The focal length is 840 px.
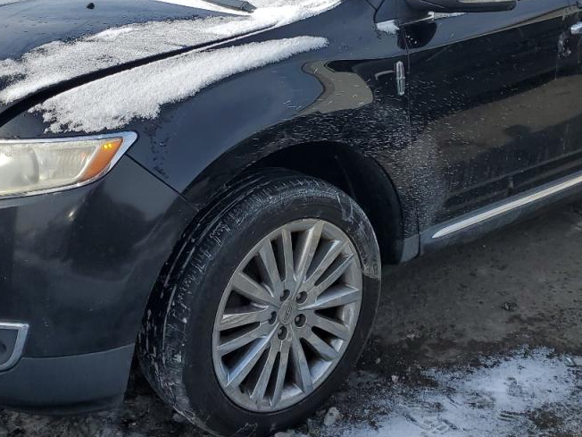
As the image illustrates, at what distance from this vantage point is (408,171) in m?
2.79

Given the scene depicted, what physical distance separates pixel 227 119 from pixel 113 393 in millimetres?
783

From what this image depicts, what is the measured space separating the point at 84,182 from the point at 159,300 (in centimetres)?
42

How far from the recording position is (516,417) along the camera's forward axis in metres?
2.77

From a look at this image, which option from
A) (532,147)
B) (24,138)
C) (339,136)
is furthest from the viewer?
(532,147)

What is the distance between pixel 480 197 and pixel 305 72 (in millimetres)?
971

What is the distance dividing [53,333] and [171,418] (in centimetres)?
72

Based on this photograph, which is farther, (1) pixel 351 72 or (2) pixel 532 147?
(2) pixel 532 147

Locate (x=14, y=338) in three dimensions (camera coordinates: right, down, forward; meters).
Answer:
(-0.69, 0.29, 2.13)

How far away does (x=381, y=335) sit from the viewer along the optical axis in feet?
10.8

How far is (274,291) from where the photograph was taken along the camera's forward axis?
2.48 m

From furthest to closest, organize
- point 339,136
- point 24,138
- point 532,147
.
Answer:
point 532,147
point 339,136
point 24,138

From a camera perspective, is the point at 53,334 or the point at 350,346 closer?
the point at 53,334

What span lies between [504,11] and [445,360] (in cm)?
126

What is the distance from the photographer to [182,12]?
2.71 meters

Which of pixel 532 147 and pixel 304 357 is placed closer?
pixel 304 357

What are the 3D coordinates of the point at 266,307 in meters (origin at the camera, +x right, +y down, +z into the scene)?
(-0.07, 0.26, 2.47)

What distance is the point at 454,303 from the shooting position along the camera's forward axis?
3555 mm

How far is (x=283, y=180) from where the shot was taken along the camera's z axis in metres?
2.47

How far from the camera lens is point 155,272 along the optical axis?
86.5 inches

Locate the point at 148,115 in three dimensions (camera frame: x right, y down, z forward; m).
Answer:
(-0.36, -0.26, 2.14)

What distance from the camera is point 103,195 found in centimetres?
207

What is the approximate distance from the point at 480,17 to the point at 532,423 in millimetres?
1358
